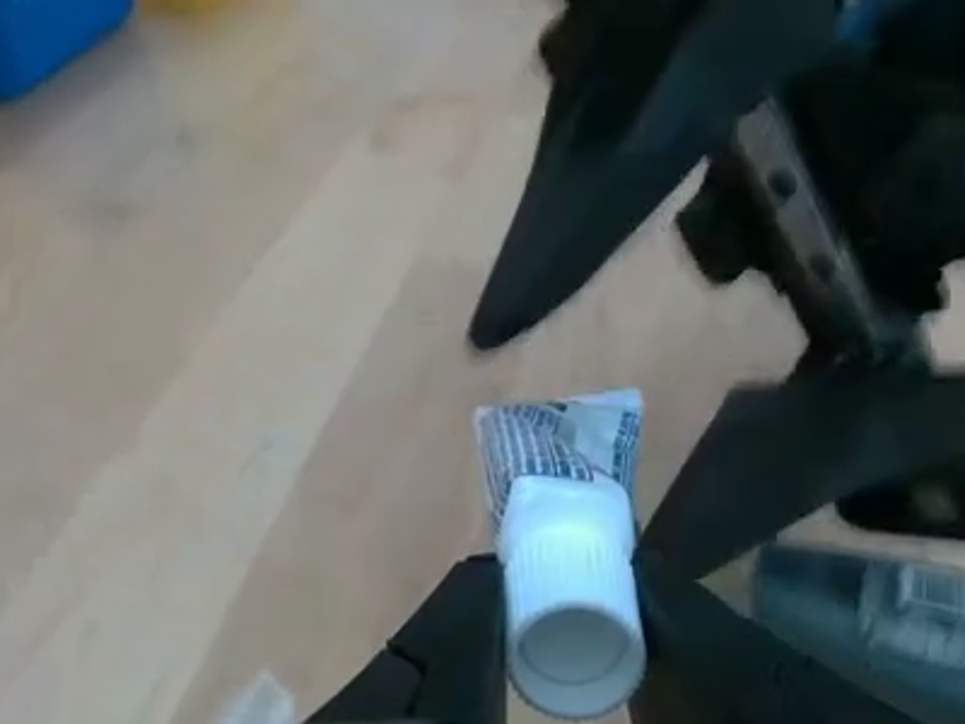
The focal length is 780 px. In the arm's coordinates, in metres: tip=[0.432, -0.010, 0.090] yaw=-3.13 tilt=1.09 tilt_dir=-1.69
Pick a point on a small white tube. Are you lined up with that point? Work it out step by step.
Small white tube: at (560, 517)
Where the gripper would land, going straight down: (565, 580)
Error right in the picture ≈ -0.004 m
Error up in the picture ≈ 0.002 m
Picture right, in the arm's axes = (cos(yaw), sin(yaw)) = (cos(-3.13), sin(-3.13)) = (-1.000, -0.012)
Picture up, in the arm's axes = (-sin(yaw), cos(yaw)) = (0.012, -1.000)
Move = error right * picture right + error up * picture up = -0.004 * (-1.000, -0.012) + 0.002 * (0.012, -1.000) = (0.004, -0.002) m
New position = tip + move = (0.432, -0.010) + (0.004, -0.002) = (0.436, -0.012) m
Distance to move = sqrt(0.004^2 + (-0.002)^2) = 0.004 m
Lined up (within 0.02 m)? 0.004 < 0.02, so yes
